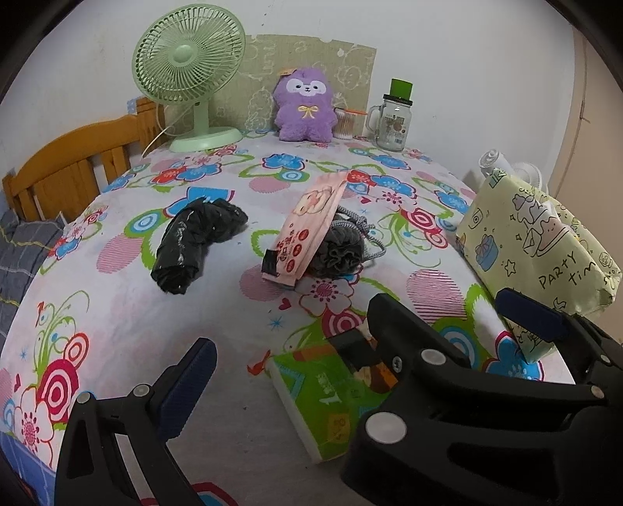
Q: the point at (378, 383) further than 5 centimeters from cam
Write 1 for yes and 0 for no.
A: 1
Q: Which object lies further away from the lens, the purple plush near (306, 105) or the flowered cloth near (117, 311)?
A: purple plush
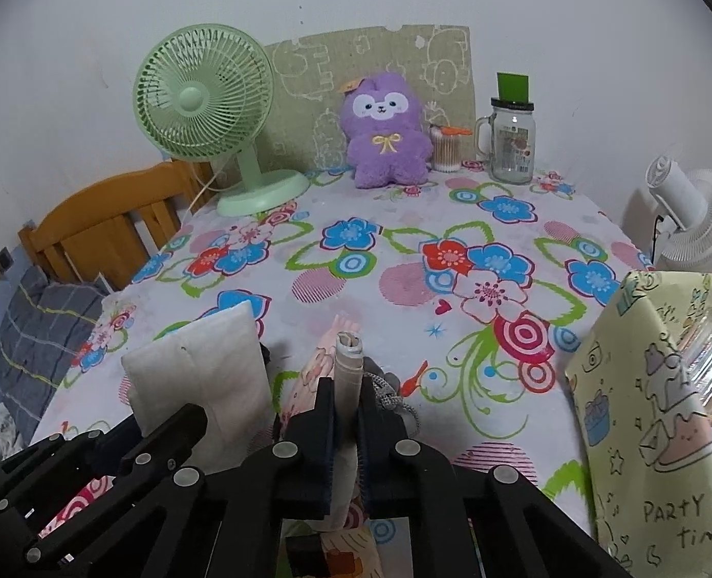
Q: the point at (335, 308) further than 11 centimeters from cam
Write 1 for yes and 0 for no.
A: 1
Q: Which object lies further away from the lens, the point at (500, 279) or the point at (594, 337)?
A: point at (500, 279)
